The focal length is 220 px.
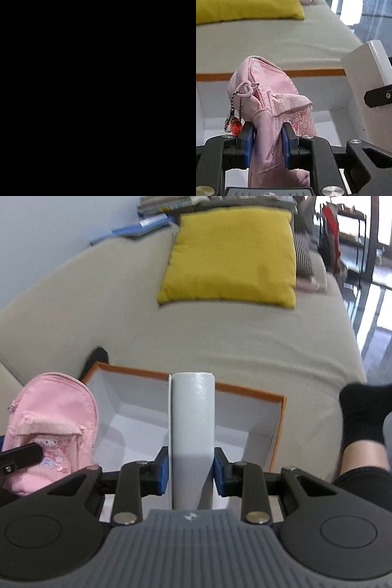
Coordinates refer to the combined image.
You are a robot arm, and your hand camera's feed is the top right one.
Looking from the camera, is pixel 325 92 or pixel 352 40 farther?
pixel 352 40

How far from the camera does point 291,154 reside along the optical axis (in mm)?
104

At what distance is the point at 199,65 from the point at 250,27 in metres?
0.229

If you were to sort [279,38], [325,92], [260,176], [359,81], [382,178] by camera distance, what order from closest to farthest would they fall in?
[382,178]
[260,176]
[359,81]
[325,92]
[279,38]

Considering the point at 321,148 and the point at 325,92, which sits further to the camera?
the point at 325,92

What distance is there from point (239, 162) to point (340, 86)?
0.341 metres

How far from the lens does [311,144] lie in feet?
0.340

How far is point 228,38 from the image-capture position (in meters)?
0.634

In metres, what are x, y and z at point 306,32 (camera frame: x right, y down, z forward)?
(0.045, -0.215, 0.706)

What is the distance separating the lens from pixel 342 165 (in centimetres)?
9.8

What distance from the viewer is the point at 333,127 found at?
43.8cm

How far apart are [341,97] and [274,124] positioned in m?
0.318

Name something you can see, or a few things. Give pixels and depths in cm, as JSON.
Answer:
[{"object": "white box", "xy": [382, 126], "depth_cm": 21.2}, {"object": "beige sofa", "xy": [267, 37], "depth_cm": 65.2}, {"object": "small pink backpack", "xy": [272, 96], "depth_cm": 15.2}, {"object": "open orange box", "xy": [329, 115], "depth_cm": 45.5}]

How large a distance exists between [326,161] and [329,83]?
32.9 cm

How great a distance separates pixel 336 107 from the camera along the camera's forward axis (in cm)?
46.3

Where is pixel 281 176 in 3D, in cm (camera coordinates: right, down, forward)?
(-0.7, 4.9, 13.3)

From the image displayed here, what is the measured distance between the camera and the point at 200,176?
68mm

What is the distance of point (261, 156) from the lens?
132 mm
